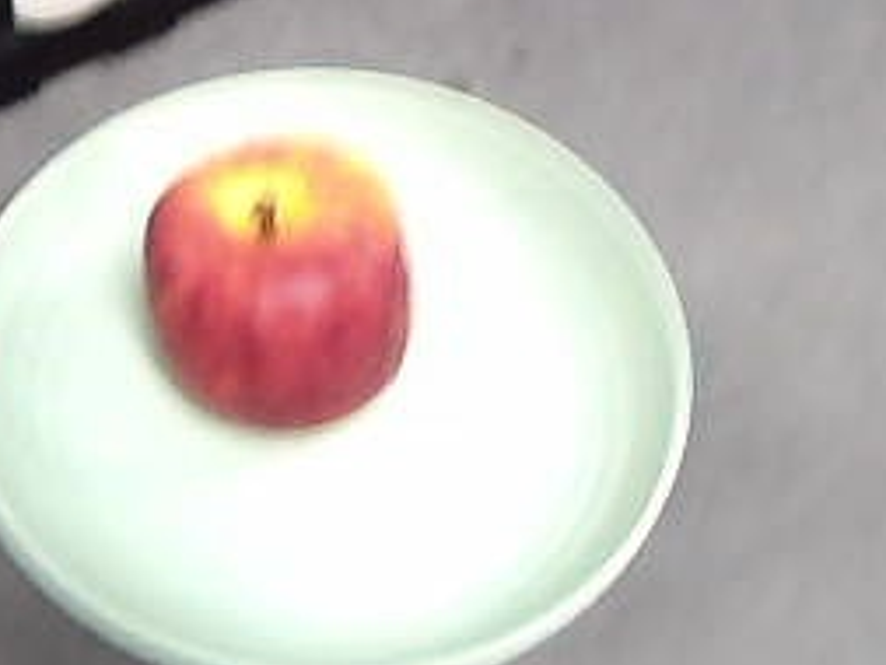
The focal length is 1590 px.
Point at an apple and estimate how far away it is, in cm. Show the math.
Location: (274, 243)
Edges: (276, 141), (276, 425)
Apparent size = 425 - 141 = 284 px
Physical size ≈ 7.4 cm
Distance from the camera = focal length × physical size / apparent size = 1590 × 7.4 / 284 = 41.4 cm
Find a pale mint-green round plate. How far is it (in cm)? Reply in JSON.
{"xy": [386, 551], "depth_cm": 42.5}
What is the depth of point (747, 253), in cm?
48.4
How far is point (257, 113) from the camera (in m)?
0.49
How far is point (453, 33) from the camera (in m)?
0.52
